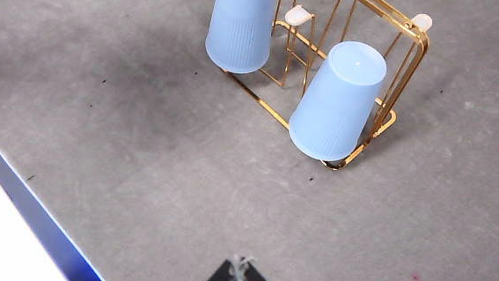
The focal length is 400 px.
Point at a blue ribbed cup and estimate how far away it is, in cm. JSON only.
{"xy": [238, 40], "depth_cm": 44.5}
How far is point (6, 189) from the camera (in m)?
0.452
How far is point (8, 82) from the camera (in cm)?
51.0
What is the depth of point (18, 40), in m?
0.540
